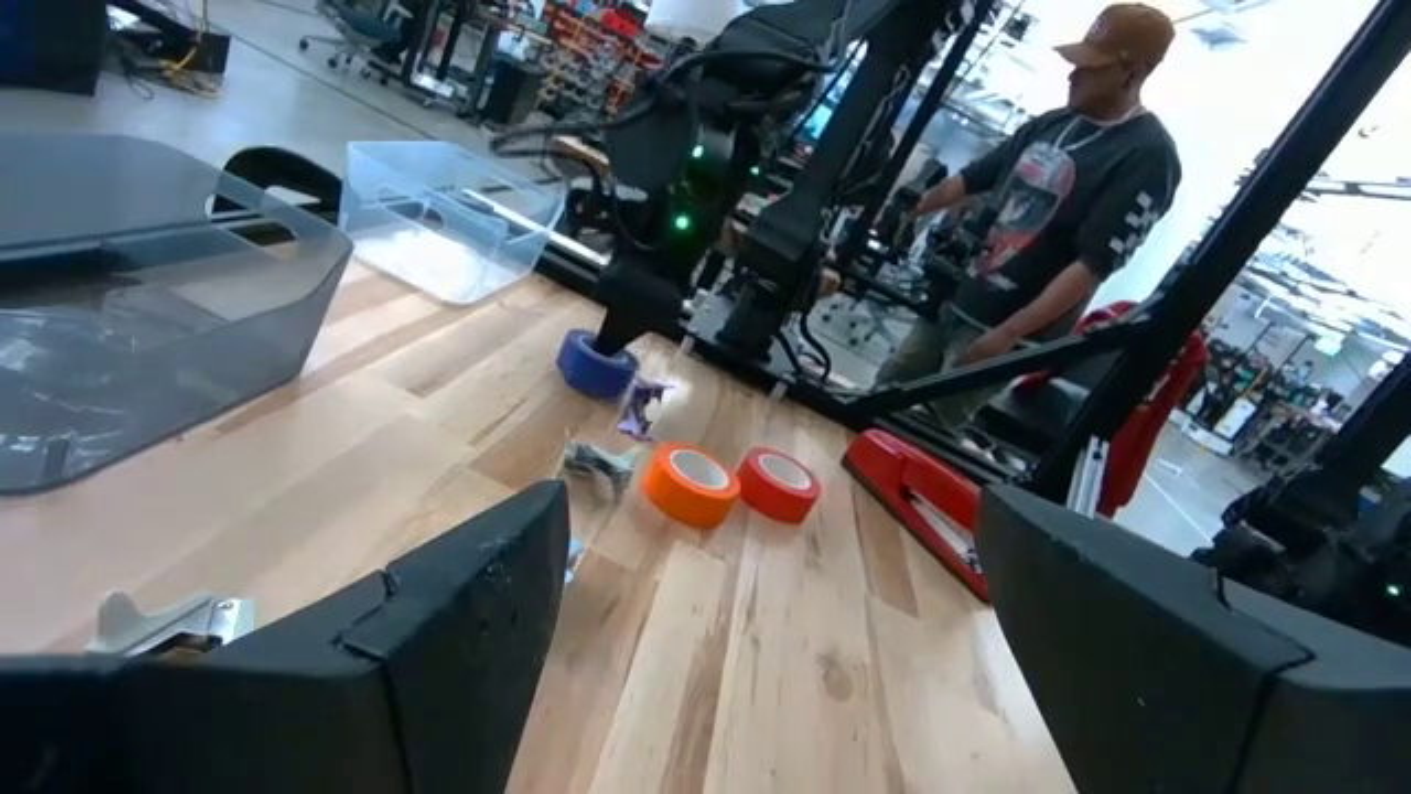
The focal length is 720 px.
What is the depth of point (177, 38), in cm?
356.9
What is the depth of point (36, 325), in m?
0.350
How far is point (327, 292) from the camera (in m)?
0.388
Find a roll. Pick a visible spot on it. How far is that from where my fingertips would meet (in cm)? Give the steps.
Where the fingertips would meet: pixel (776, 527), depth ~ 11.0 cm
Roll: pixel (688, 484), depth ~ 45.6 cm
Ahead = object depth - fingertip depth = 45.6 - 11.0 = 34.6 cm
Right of the fingertips ~ -2.4 cm
Down from the fingertips ~ 3.3 cm
Straight-line distance = sqrt(ahead**2 + right**2 + down**2) = sqrt(34.6**2 + (-2.4)**2 + 3.3**2) = 34.8 cm
